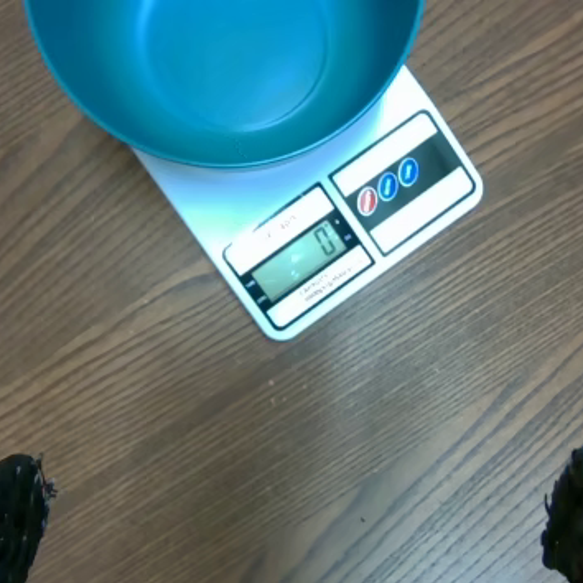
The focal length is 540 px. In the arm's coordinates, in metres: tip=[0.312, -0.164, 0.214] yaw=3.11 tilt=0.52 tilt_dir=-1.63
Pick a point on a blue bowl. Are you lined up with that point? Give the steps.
Blue bowl: at (223, 83)
Where the gripper would land: (297, 378)
Error right in the image ≈ -0.043 m
Error up in the image ≈ 0.162 m
Image right, in the arm's axes = (cos(yaw), sin(yaw)) = (cos(3.11), sin(3.11)) = (-1.000, 0.032)
Image up, in the arm's axes = (-sin(yaw), cos(yaw)) = (-0.032, -1.000)
Move = error right × image right + error up × image up = -0.043 × (-1.000, 0.032) + 0.162 × (-0.032, -1.000) = (0.038, -0.163) m
New position = tip + move = (0.312, -0.164) + (0.038, -0.163) = (0.350, -0.327) m
Length of the move = √(0.038² + (-0.163)²) = 0.167 m
Lined up (within 0.02 m)? 0.167 ≥ 0.02, so no
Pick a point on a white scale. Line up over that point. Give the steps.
White scale: at (307, 223)
Where the gripper would land: (297, 378)
Error right in the image ≈ 0.003 m
Error up in the image ≈ 0.088 m
Image right, in the arm's axes = (cos(yaw), sin(yaw)) = (cos(3.11), sin(3.11)) = (-1.000, 0.032)
Image up, in the arm's axes = (-sin(yaw), cos(yaw)) = (-0.032, -1.000)
Move = error right × image right + error up × image up = 0.003 × (-1.000, 0.032) + 0.088 × (-0.032, -1.000) = (-0.006, -0.088) m
New position = tip + move = (0.312, -0.164) + (-0.006, -0.088) = (0.306, -0.252) m
Length of the move = √((-0.006)² + (-0.088)²) = 0.088 m
Lined up to begin with (within 0.02 m)? 0.088 ≥ 0.02, so no
